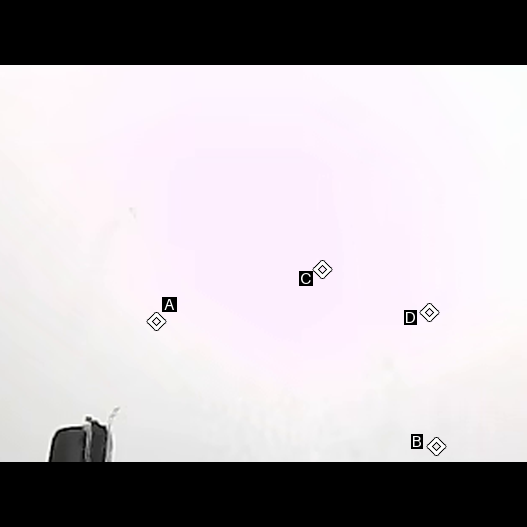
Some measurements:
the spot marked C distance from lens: 28 cm.
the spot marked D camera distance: 28 cm.
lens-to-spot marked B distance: 27 cm.
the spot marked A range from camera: 27 cm.
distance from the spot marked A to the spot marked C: 4 cm.
